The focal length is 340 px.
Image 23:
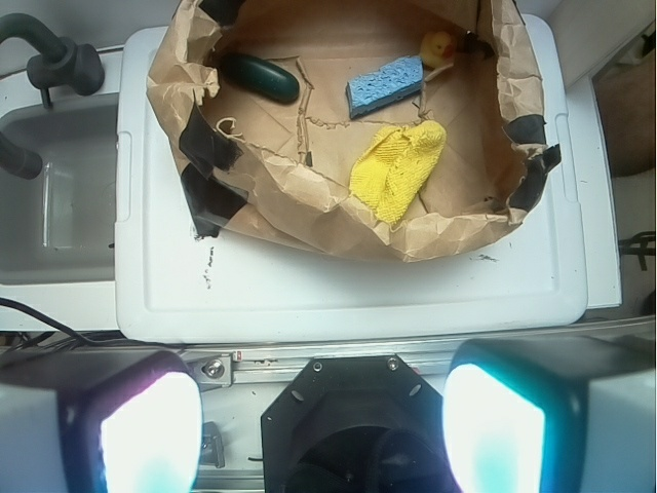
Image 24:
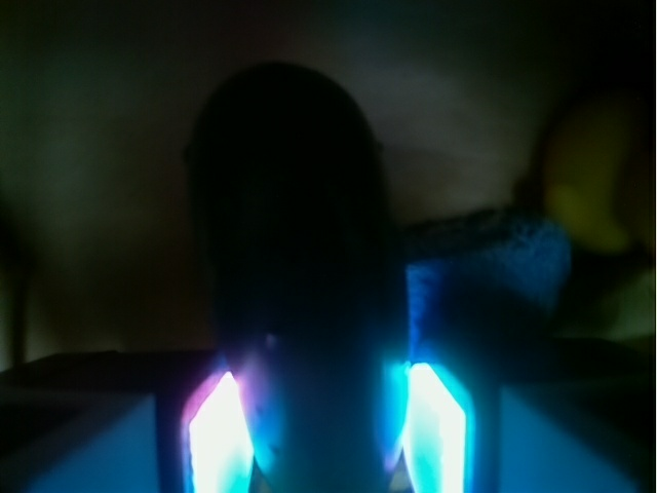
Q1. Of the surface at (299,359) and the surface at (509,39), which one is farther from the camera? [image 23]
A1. the surface at (299,359)

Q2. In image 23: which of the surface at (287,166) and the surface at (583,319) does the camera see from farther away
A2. the surface at (583,319)

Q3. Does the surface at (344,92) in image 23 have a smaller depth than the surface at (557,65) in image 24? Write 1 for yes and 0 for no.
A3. 0

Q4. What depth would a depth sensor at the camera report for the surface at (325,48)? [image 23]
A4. around 31.7cm

